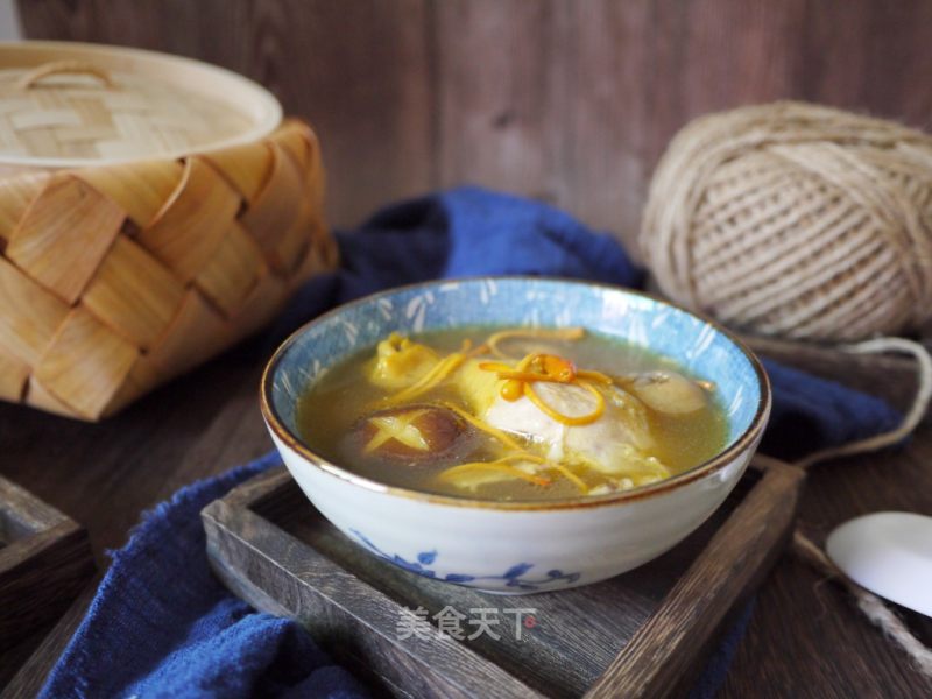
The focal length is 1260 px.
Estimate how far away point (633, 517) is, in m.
0.358
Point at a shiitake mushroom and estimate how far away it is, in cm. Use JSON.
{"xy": [410, 435], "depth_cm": 41.2}
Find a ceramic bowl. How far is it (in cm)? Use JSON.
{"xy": [516, 525], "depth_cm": 35.2}
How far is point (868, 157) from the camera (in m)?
0.552
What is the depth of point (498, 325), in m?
0.502
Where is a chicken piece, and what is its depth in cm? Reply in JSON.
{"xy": [564, 440], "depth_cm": 40.9}
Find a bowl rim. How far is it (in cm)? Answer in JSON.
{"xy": [517, 506], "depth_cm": 34.8}
